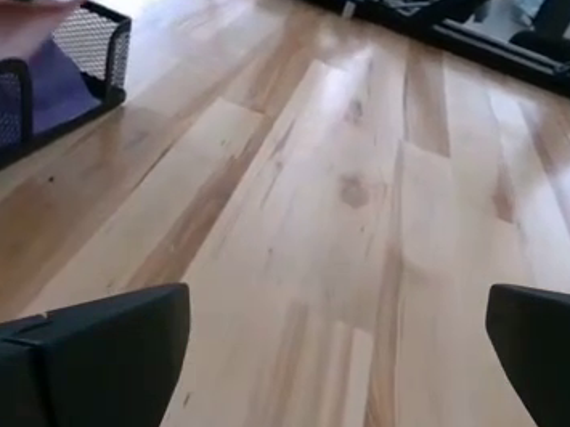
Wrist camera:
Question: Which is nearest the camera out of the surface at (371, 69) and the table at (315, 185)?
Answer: The nearer one is the table at (315, 185).

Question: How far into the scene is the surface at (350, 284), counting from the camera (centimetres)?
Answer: 26.1 cm or so.

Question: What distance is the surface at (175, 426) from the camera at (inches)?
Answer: Estimated at 7.0 in.

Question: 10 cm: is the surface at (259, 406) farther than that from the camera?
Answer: Yes.

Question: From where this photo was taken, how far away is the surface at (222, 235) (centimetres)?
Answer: The camera is 26.4 cm from the surface at (222, 235).

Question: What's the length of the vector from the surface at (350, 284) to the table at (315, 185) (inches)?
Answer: Straight line: 3.4 in.

